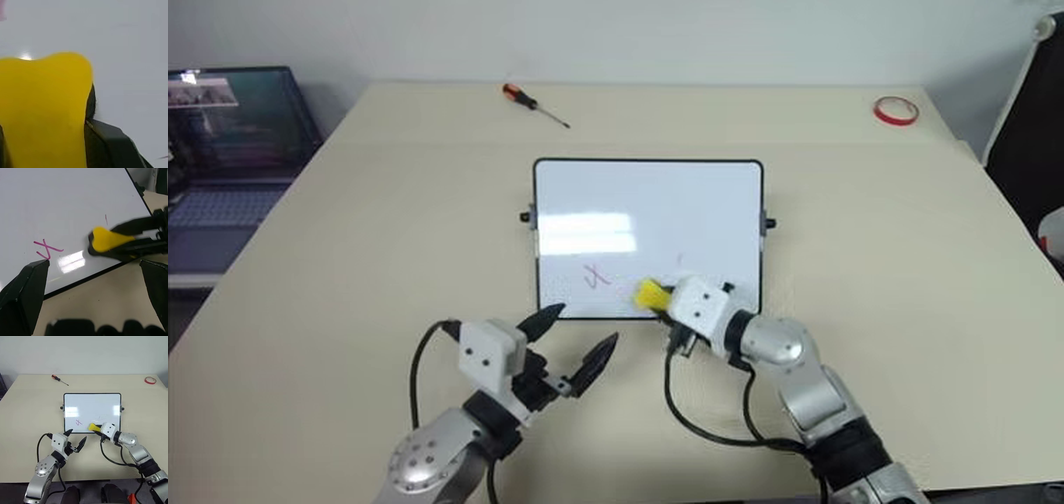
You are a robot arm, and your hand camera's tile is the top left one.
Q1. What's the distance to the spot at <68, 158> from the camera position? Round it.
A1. 9 centimetres

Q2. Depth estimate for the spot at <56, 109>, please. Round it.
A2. 10 centimetres

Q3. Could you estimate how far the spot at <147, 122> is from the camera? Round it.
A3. 12 centimetres

